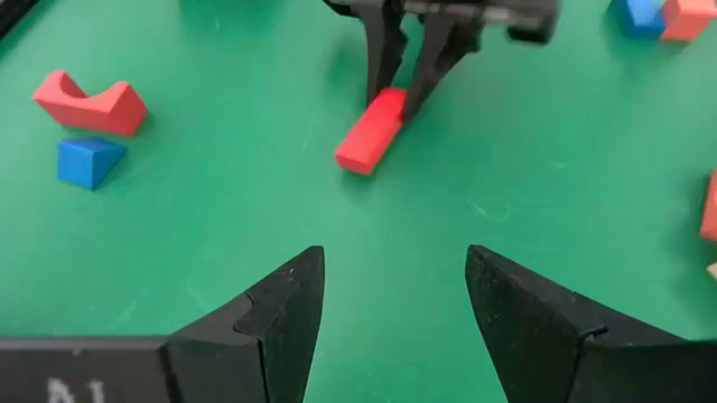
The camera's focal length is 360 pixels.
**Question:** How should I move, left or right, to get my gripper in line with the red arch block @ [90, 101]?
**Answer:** For the red arch block @ [90, 101], it's left.

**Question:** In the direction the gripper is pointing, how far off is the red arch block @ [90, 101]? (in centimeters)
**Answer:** Around 16.6 cm forward.

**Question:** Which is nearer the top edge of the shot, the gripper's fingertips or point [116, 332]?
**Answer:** The gripper's fingertips are nearer the top of the shot than point [116, 332].

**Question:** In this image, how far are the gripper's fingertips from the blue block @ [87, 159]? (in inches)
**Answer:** 9.7 in away.

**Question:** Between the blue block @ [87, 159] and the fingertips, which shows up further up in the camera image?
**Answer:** In the camera image, the blue block @ [87, 159] appears further up.

